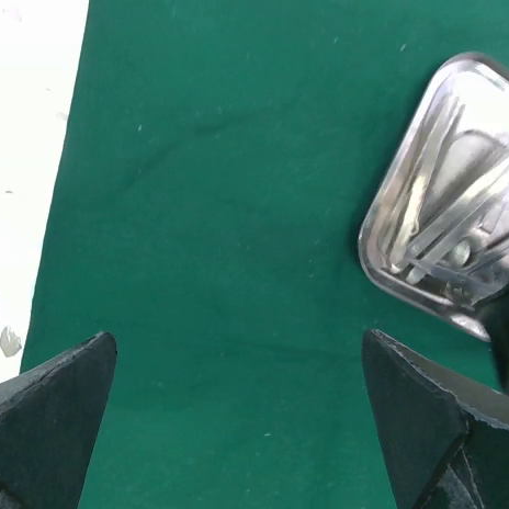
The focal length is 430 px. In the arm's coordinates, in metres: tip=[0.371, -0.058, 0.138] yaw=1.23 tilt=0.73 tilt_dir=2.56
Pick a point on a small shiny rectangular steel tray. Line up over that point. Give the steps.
Small shiny rectangular steel tray: pixel (490, 165)
Spot straight below the gripper: (207, 280)
Gap right in the picture ≈ 0.198 m
Gap up in the picture ≈ 0.074 m
Picture right, in the arm's axes = (cos(yaw), sin(yaw)) = (cos(1.23), sin(1.23)) = (0.334, 0.942)
Picture up, in the arm's axes = (-sin(yaw), cos(yaw)) = (-0.942, 0.334)
Move = gap right × picture right + gap up × picture up = 0.198 × (0.334, 0.942) + 0.074 × (-0.942, 0.334) = (-0.004, 0.211) m
Target = tip + move = (0.371, -0.058) + (-0.004, 0.211) = (0.367, 0.153) m
Length of the move = √((-0.004)² + 0.211²) = 0.211 m
Already lined up (within 0.02 m)? 0.211 ≥ 0.02, so no
